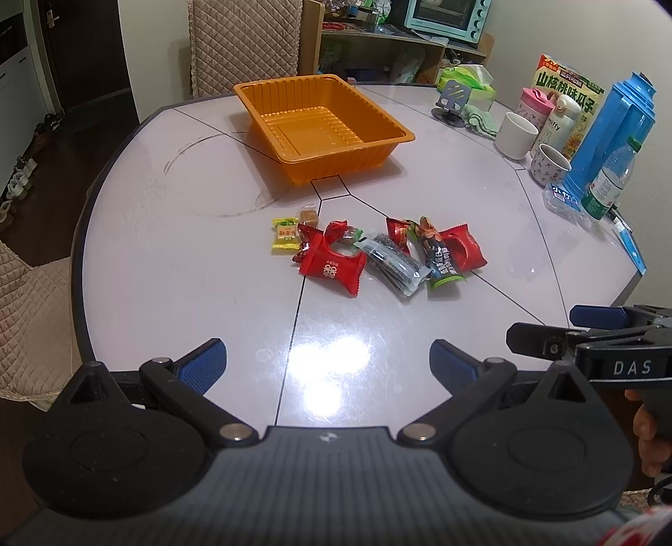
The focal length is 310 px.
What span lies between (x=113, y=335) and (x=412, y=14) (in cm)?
146.9

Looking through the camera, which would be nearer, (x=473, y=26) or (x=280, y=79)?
(x=280, y=79)

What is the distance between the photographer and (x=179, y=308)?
31.3cm

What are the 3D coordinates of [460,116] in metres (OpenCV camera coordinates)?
(0.321, -0.365, 0.653)

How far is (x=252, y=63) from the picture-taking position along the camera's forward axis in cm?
102.9

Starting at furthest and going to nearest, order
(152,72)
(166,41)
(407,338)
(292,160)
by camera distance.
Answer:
1. (152,72)
2. (166,41)
3. (292,160)
4. (407,338)

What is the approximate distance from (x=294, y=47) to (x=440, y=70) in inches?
26.37

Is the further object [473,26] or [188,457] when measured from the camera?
[473,26]

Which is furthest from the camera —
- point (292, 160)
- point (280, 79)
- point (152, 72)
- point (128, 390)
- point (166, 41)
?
point (152, 72)

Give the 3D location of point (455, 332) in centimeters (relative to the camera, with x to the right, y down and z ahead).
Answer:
(14.5, 7.7, 33.4)

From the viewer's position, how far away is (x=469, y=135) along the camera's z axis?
0.621m

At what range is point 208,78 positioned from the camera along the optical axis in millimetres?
1003

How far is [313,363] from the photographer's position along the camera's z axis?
29.9 cm

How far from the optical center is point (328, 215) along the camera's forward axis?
41.5 cm

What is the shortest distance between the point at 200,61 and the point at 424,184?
101.9 cm

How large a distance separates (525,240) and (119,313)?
58.6 cm

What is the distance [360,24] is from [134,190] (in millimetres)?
1084

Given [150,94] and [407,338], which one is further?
[150,94]

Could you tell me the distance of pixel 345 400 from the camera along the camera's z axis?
0.920 feet

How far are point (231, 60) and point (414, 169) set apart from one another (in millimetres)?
954

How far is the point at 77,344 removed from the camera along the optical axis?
26.5 cm

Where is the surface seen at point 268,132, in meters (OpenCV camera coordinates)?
(-0.084, -0.185, 0.402)

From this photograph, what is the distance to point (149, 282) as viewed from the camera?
325 millimetres
